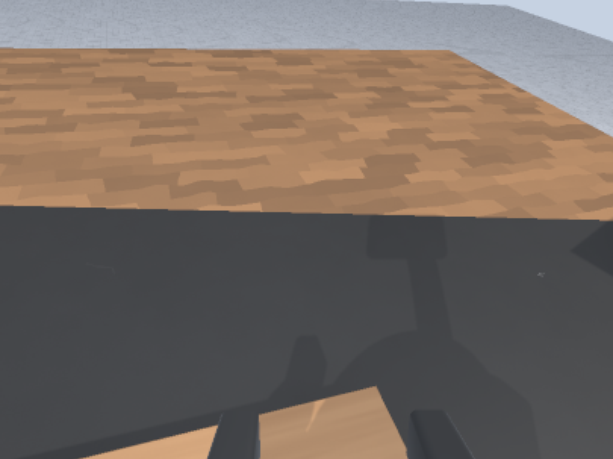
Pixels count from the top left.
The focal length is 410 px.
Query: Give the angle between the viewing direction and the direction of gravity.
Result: Around 51°
